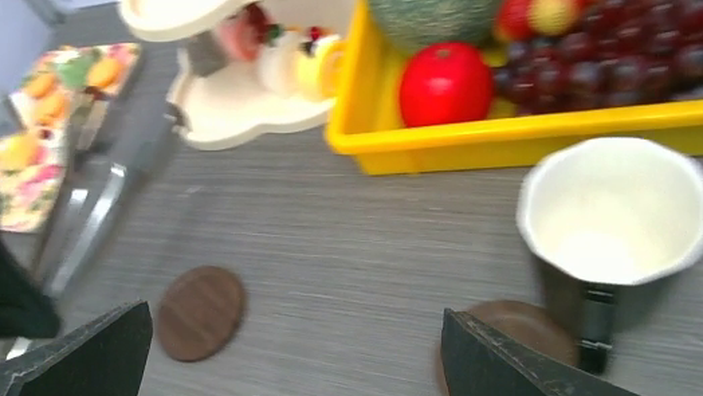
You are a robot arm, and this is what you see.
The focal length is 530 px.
Which side should I shove the wooden coaster at (200, 310) from, left or right, so it slides out of the frame across the more distant side edge? Answer: Left.
Which side of the mug would you tap to send it toward the middle of the picture, right or left? Answer: Right.
